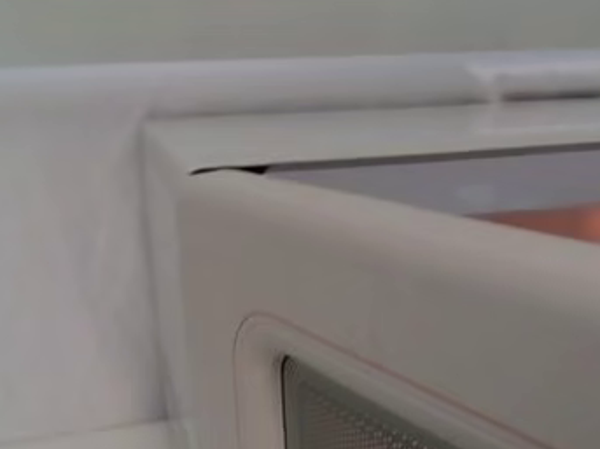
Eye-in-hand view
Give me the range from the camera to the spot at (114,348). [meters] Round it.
0.58 meters.
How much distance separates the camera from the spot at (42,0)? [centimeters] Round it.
59 centimeters.
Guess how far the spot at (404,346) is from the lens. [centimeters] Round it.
17 centimeters.
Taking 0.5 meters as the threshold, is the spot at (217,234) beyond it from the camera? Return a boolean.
False
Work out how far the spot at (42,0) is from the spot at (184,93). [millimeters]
159 millimeters.
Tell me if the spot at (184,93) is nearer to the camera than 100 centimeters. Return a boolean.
True
